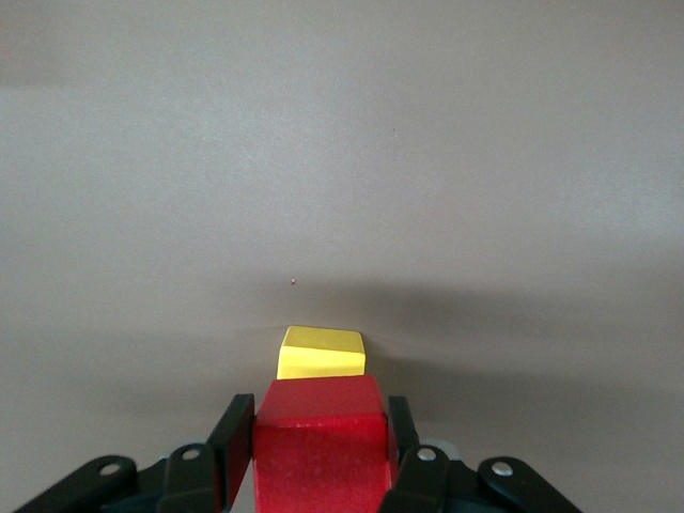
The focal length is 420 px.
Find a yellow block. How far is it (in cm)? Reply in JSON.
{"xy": [312, 352], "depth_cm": 23.9}
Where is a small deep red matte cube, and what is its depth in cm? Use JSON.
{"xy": [319, 432], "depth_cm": 14.5}
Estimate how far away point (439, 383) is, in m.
0.293
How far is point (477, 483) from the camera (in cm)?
10.9
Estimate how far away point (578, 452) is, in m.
0.304
